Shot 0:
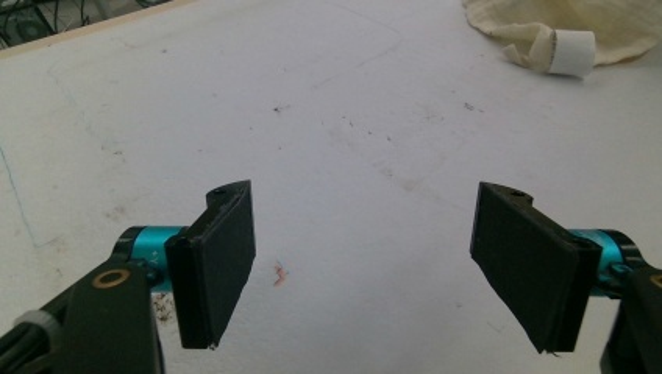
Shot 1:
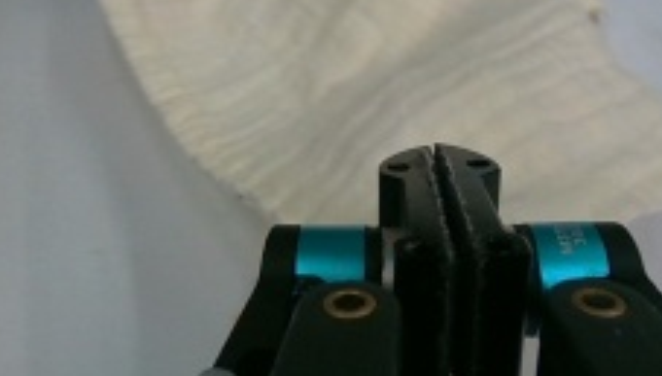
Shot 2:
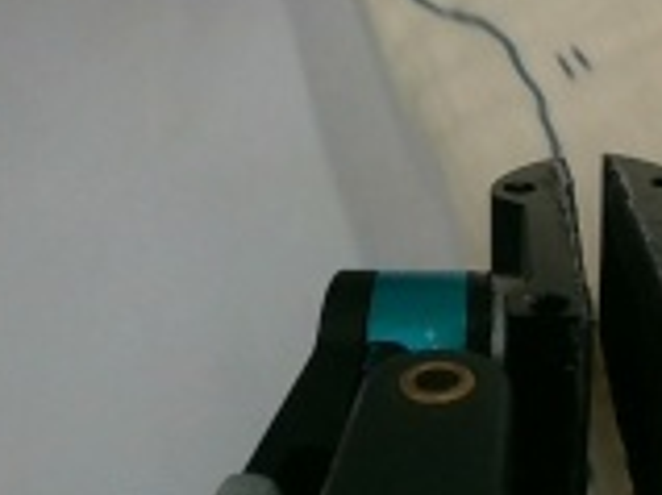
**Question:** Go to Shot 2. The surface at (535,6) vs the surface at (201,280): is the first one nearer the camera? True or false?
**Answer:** True

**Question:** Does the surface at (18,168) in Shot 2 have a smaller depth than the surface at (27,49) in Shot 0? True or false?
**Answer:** True

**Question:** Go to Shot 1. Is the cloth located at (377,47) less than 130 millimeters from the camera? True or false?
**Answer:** False

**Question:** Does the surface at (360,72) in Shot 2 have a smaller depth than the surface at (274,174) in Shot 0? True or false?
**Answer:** True

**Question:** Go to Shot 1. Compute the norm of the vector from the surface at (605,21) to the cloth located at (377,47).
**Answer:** 94 millimeters

